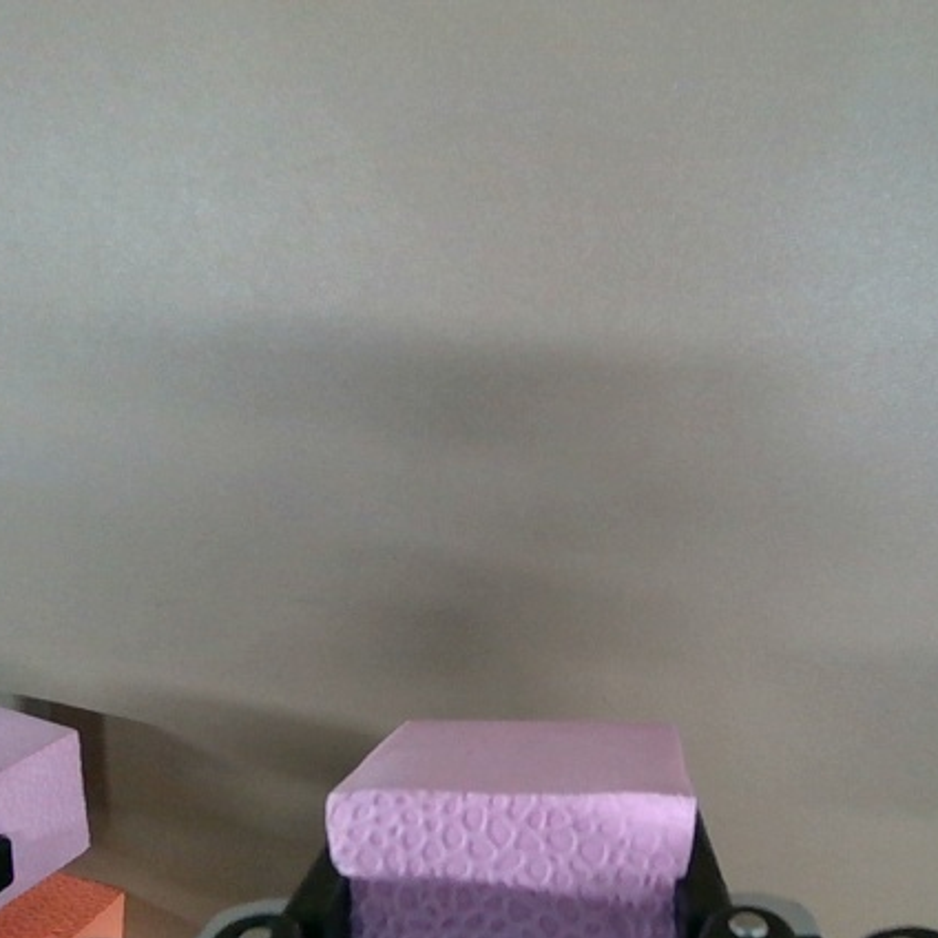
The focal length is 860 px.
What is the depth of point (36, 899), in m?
0.386
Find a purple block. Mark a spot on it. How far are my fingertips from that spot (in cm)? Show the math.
Where the fingertips would meet: pixel (521, 846), depth ~ 16.4 cm
Purple block: pixel (512, 852), depth ~ 12.7 cm
Forward = object depth - fingertip depth = 12.7 - 16.4 = -3.7 cm
Right of the fingertips ~ 0.1 cm
Down from the fingertips ~ -1.2 cm
Distance = sqrt(forward**2 + right**2 + down**2) = sqrt((-3.7)**2 + 0.1**2 + (-1.2)**2) = 3.9 cm
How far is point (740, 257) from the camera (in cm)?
28.8
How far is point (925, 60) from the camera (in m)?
0.265
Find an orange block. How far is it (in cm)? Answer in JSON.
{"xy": [65, 908], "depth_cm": 38.3}
